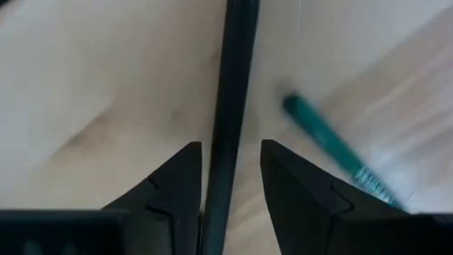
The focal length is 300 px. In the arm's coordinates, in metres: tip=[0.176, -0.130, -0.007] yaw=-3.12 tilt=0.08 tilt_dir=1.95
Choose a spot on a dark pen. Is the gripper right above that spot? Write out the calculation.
Dark pen: at (227, 110)
Spot straight below the gripper: (233, 154)
Error right in the image ≈ -0.003 m
Error up in the image ≈ 0.017 m
Image right, in the arm's axes = (cos(yaw), sin(yaw)) = (cos(-3.12), sin(-3.12)) = (-1.000, -0.022)
Image up, in the arm's axes = (-sin(yaw), cos(yaw)) = (0.022, -1.000)
Move = error right × image right + error up × image up = -0.003 × (-1.000, -0.022) + 0.017 × (0.022, -1.000) = (0.003, -0.017) m
Target = tip + move = (0.176, -0.130) + (0.003, -0.017) = (0.179, -0.147) m
Length of the move = √(0.003² + (-0.017)²) = 0.017 m
Lined up (within 0.02 m)? 0.017 < 0.02, so yes
